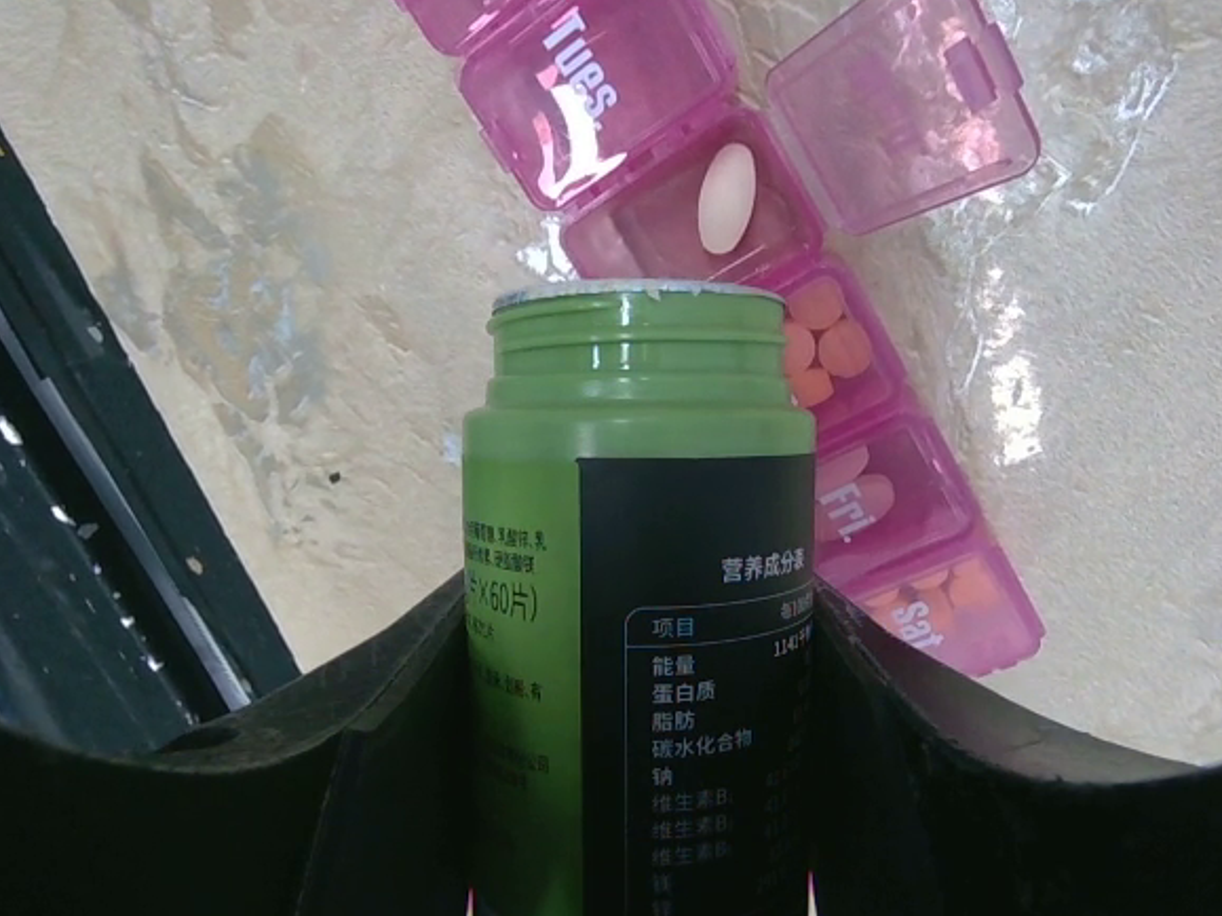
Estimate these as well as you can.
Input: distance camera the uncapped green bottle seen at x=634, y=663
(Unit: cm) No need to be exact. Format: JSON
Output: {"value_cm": 9}
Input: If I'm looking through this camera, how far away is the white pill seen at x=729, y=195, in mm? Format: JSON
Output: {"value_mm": 143}
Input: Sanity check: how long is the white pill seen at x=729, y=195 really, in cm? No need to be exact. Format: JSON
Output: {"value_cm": 2}
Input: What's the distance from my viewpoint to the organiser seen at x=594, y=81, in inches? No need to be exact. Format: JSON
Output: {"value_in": 5}
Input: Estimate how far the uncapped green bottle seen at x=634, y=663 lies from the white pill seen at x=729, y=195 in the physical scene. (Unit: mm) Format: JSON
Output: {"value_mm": 86}
